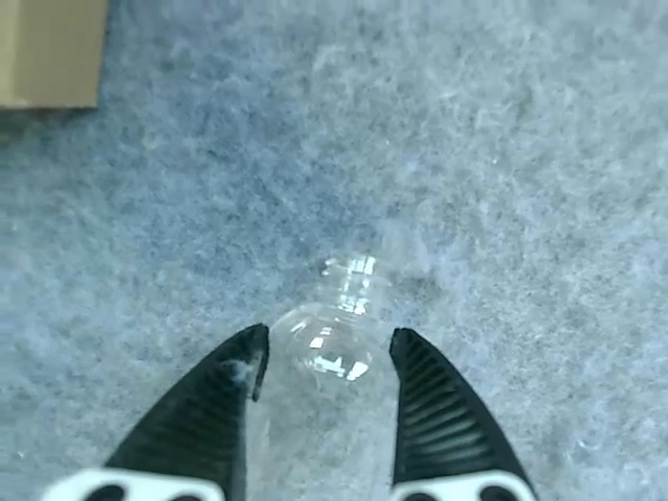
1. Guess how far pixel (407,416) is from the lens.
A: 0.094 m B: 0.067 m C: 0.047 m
A
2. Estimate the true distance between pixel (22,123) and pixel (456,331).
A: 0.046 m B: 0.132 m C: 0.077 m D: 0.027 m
B
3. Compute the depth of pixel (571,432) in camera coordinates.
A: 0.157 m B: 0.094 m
A
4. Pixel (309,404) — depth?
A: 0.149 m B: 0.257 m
A
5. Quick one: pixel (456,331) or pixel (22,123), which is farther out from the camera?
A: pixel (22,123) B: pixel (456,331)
B
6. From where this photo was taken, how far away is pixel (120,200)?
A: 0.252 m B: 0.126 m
B
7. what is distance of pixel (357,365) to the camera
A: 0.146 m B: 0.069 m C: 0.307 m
A
